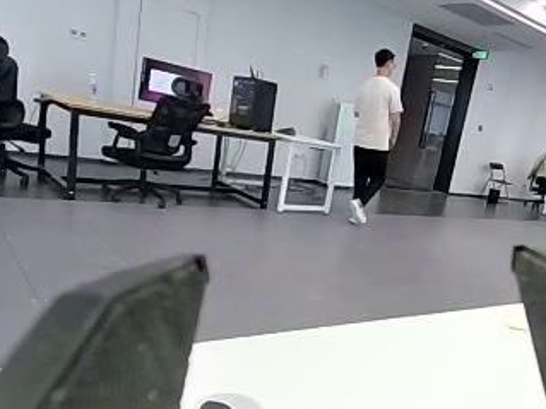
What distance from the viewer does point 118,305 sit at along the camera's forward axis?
0.07 metres

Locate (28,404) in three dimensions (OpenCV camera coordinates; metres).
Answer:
(-0.026, 0.021, 0.057)

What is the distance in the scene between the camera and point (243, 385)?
49.9cm

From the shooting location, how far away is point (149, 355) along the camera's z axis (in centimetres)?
7.8

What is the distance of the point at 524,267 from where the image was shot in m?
0.09

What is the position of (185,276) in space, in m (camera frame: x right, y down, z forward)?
(-0.015, 0.013, 0.092)

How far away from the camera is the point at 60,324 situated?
6.9 centimetres

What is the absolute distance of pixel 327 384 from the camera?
20.69 inches

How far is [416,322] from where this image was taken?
73.5 centimetres

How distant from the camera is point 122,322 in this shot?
0.07 metres

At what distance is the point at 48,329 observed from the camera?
0.223ft

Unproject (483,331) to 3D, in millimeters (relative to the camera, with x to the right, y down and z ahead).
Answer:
(321, 193, 745)
